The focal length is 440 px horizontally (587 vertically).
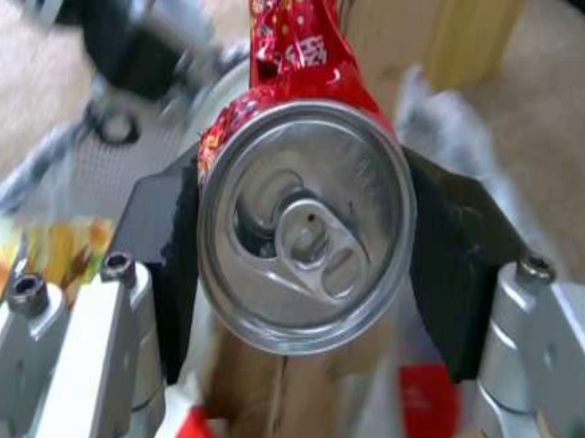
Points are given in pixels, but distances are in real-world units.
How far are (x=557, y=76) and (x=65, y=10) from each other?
0.864m

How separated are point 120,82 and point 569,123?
2.569ft

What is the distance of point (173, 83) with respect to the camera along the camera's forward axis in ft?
0.650

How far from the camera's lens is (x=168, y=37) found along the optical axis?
7.27 inches

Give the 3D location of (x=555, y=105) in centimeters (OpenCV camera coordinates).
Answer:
(45.0, -14.7, 76.7)

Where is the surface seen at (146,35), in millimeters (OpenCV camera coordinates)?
(-61, -58, 175)

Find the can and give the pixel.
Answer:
(305, 214)

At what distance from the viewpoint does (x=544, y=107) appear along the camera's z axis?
2.506 feet

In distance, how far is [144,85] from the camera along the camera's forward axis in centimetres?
18.7

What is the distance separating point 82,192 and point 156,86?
5.0 centimetres

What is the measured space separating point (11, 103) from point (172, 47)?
68.3 cm

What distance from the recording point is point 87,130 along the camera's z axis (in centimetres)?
19.5

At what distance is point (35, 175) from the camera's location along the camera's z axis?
0.182m

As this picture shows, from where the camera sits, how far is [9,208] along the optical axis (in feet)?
0.568

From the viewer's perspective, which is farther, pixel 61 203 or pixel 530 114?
pixel 530 114

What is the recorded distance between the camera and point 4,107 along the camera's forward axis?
0.703 m
